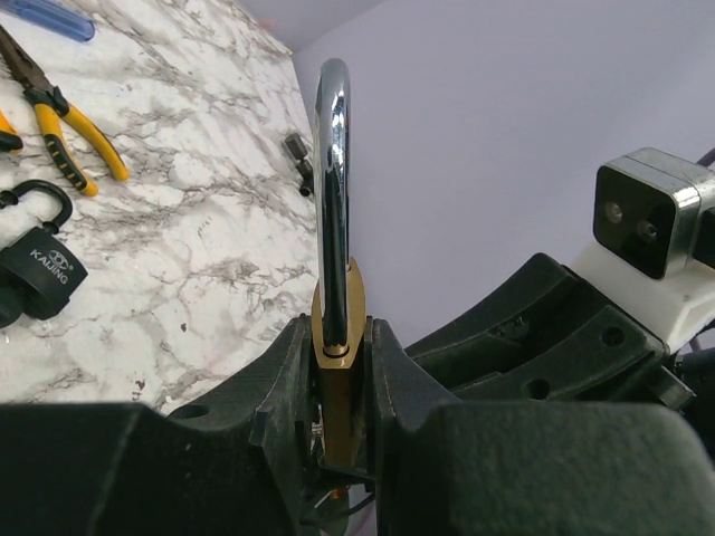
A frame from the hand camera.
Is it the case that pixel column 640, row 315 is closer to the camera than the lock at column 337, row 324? No
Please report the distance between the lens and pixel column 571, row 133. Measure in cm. Looks like 74.7 cm.
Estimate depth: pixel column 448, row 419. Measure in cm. Its depth is about 3.9 cm.
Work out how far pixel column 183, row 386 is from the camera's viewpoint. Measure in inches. 17.2 in from the camera.
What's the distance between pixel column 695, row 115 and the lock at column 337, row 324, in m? Around 0.813 m, point to point.
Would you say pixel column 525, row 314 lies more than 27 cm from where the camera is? No
